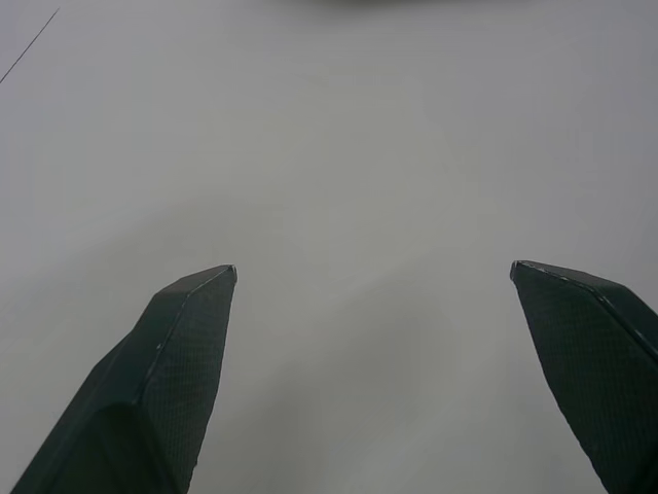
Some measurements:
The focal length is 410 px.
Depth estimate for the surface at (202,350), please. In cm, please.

approximately 7.5 centimetres

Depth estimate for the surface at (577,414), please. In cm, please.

approximately 7.5 centimetres

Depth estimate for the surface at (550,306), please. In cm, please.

approximately 8.4 centimetres

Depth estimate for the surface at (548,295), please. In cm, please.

approximately 8.5 centimetres

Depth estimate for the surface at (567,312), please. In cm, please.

approximately 7.8 centimetres

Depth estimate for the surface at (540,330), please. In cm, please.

approximately 8.8 centimetres

